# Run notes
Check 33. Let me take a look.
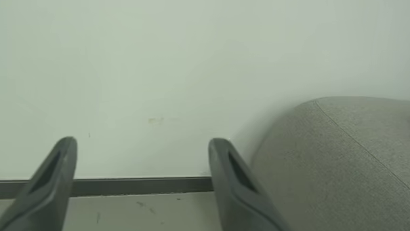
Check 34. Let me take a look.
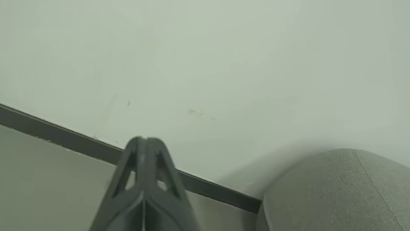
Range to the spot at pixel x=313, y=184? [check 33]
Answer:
60.8 centimeters
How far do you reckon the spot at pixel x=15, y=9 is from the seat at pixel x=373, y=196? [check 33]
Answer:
58.2 centimeters
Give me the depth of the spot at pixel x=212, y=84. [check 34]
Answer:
61.3 centimeters
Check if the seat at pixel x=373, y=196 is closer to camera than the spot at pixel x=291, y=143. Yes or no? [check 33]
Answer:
yes
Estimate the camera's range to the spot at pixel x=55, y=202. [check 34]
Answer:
56.2 centimeters
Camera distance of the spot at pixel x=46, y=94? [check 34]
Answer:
57.6 centimeters
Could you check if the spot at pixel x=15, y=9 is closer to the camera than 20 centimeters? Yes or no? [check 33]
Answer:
no
